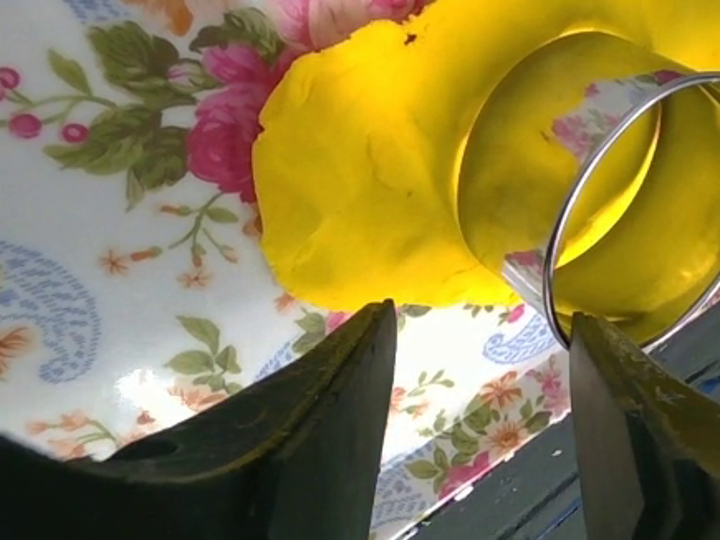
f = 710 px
Find the distance between the spot at [533, 252] and the camera. Give it in centimeters. Tell me briefly. -> 14 centimeters, roughly.
between the spot at [2, 95] and the spot at [315, 183] which is further from camera
Tell me briefly. -> The spot at [315, 183] lies farther out.
Camera-to-spot at [638, 502] range? Give it in centimeters. Tell me briefly. -> I'd estimate 7 centimeters.
depth from camera for the spot at [133, 189]
Give it in centimeters. Tell me briefly. -> About 14 centimeters.
How far away from the viewer does the spot at [459, 5] sit? Give it in centimeters. Tell me briefly. -> Estimated at 14 centimeters.
